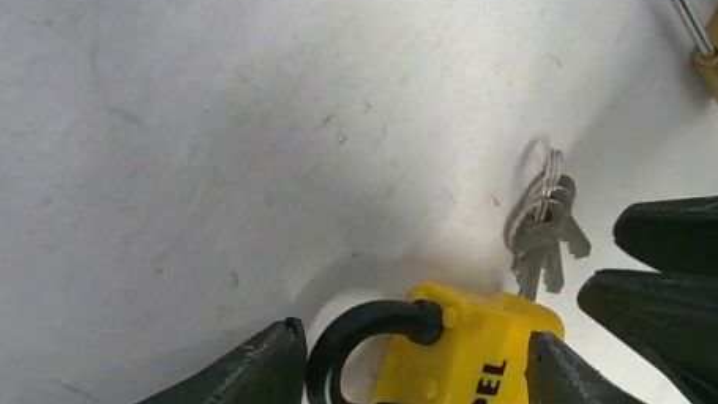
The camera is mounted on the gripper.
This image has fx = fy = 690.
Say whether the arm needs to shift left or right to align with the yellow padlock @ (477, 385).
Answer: right
